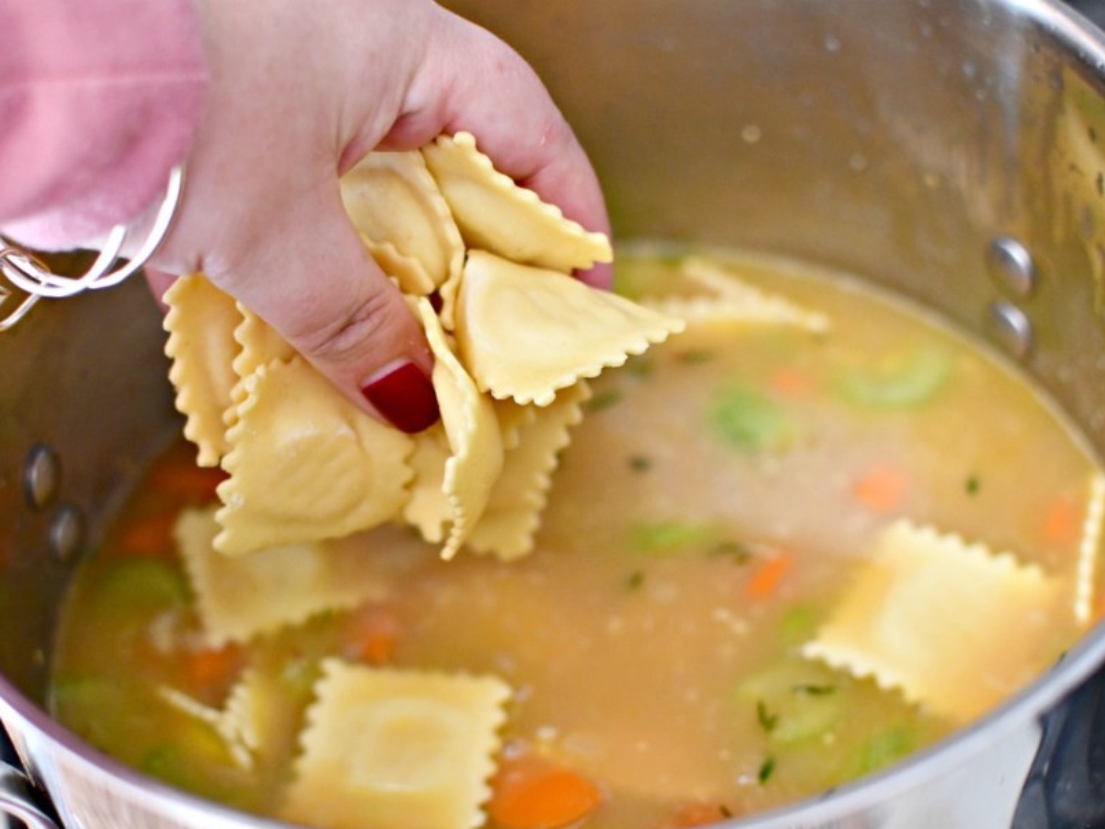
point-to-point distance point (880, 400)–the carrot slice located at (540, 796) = 148 mm.
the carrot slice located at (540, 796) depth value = 505 mm.
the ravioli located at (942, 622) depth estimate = 532 mm.
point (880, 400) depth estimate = 588 mm.
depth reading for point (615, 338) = 473 mm.
